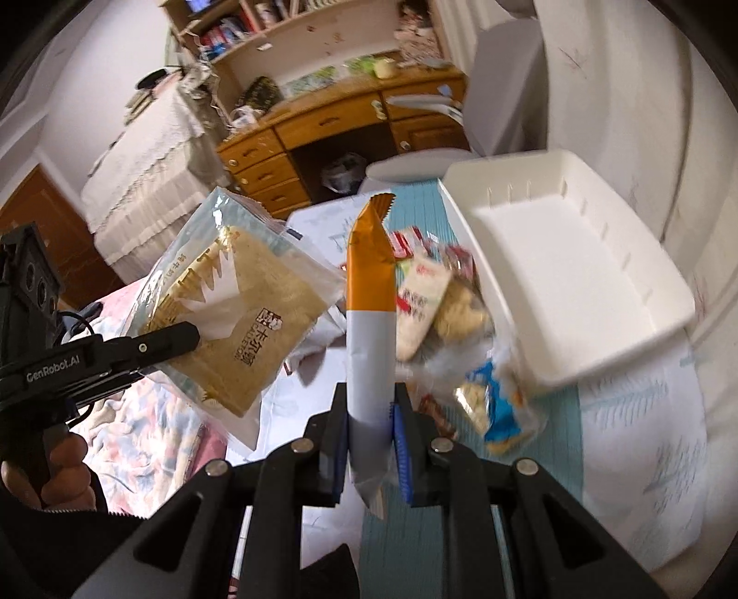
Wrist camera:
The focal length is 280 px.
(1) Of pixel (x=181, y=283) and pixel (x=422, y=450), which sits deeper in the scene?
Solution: pixel (x=181, y=283)
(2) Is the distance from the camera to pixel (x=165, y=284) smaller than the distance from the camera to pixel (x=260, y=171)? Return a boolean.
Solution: true
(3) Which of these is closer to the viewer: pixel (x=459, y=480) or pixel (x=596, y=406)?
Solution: pixel (x=459, y=480)
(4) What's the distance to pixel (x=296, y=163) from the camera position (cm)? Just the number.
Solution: 120.4
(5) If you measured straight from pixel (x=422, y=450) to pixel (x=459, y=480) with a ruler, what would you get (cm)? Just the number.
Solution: 1.7
